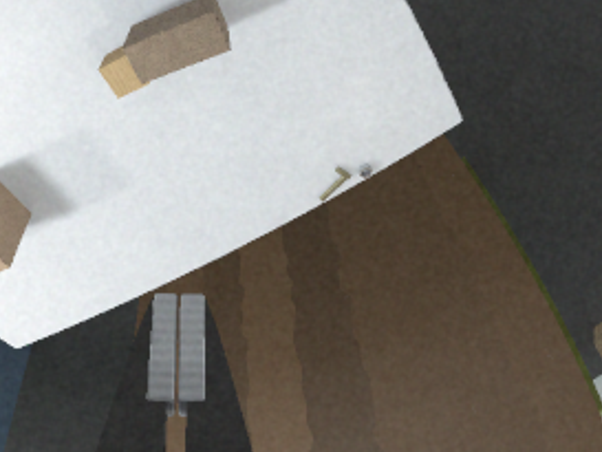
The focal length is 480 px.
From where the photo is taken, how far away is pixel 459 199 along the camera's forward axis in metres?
0.75

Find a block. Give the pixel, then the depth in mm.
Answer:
(120,73), 344 mm

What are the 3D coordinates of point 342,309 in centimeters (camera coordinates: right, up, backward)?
(6.8, -13.2, -75.2)

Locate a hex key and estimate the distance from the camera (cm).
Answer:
(342, 177), 48.9 cm

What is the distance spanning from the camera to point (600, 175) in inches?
71.67

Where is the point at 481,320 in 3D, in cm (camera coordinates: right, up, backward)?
(24.7, -13.3, -61.7)

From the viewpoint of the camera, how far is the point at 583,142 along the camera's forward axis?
1.67 meters

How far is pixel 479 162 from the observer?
1627 mm

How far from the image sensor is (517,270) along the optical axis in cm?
62.8

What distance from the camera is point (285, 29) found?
37.4 cm

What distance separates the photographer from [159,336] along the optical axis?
0.10 metres

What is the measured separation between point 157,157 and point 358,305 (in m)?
0.42

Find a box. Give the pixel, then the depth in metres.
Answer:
(177,38), 0.313 metres

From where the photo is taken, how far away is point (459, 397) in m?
0.57
